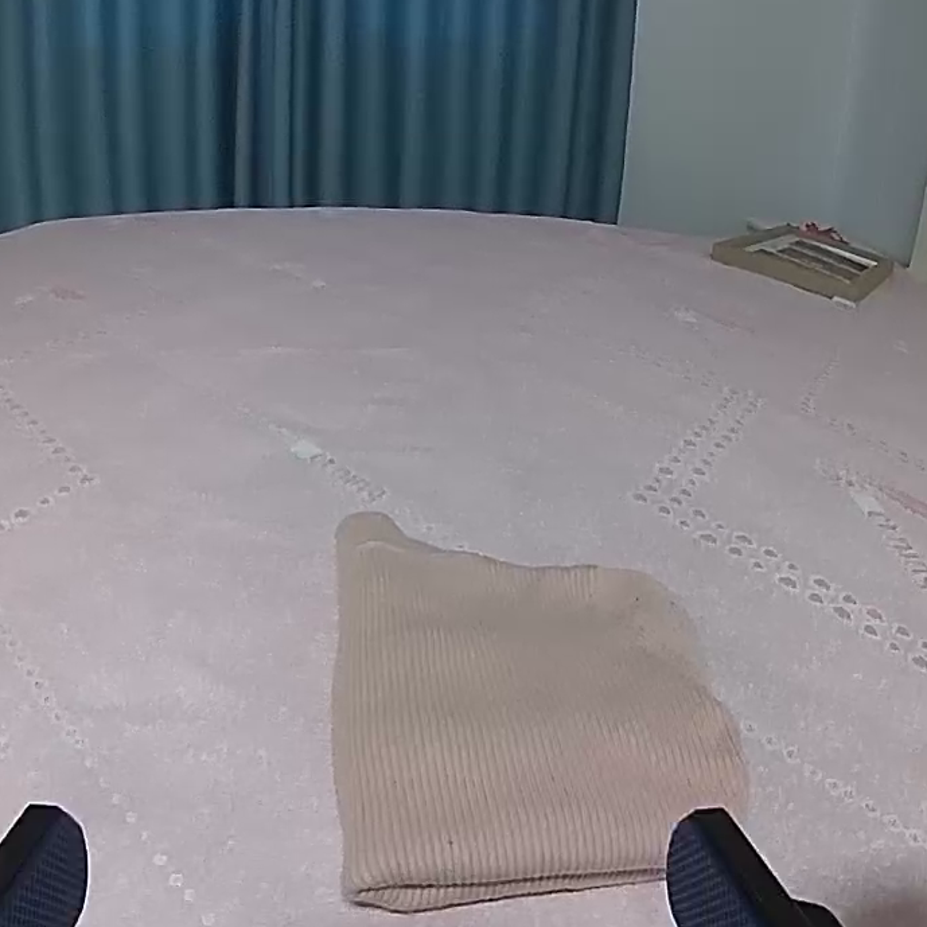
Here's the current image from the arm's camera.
The pink bed cover located at <20, 554> is the target; the vertical direction the beige ribbed garment located at <528, 725> needs to travel in the image is up.
direction to move the beige ribbed garment located at <528, 725> to reach the pink bed cover located at <20, 554>, left or right: left
